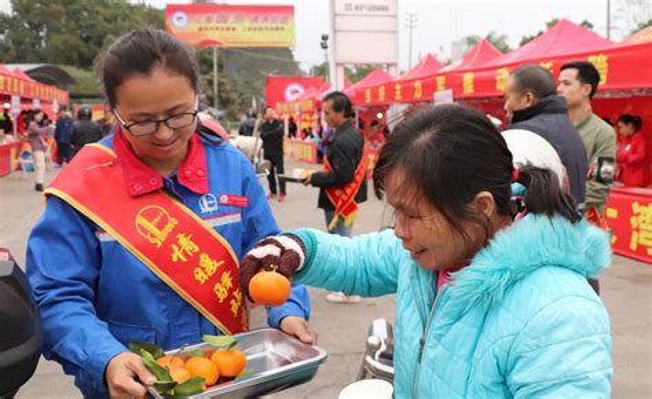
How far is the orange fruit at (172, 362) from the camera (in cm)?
132.9
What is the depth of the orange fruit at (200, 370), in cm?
133.5
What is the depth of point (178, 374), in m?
1.271
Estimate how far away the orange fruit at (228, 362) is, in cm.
139.2
